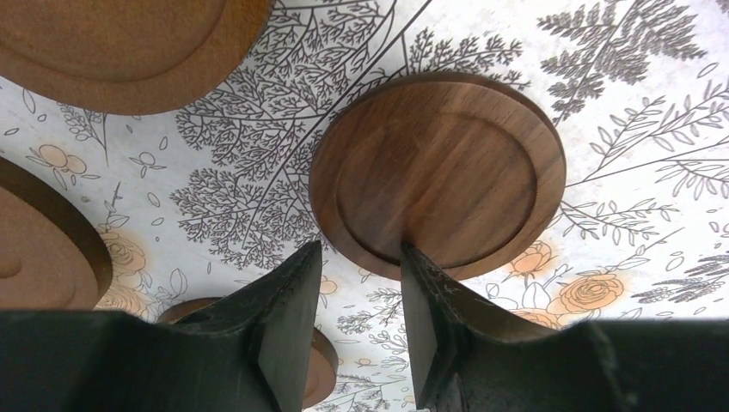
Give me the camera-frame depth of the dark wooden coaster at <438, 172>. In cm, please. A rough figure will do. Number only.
13
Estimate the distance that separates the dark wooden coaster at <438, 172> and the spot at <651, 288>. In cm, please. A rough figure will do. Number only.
12
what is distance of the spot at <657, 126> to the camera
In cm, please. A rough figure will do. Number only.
12
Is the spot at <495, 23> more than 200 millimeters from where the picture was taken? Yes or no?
no
